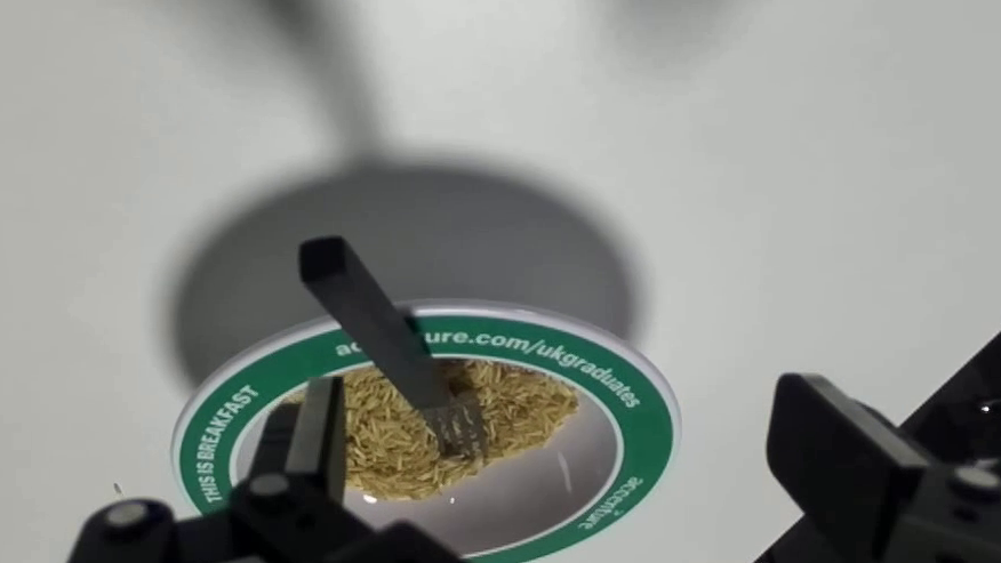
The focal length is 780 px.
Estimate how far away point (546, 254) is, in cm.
25.4
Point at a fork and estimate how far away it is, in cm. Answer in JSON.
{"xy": [398, 354], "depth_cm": 18.5}
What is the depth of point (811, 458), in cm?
14.5
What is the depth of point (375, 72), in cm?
20.4
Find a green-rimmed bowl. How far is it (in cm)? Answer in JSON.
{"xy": [649, 421], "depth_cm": 24.4}
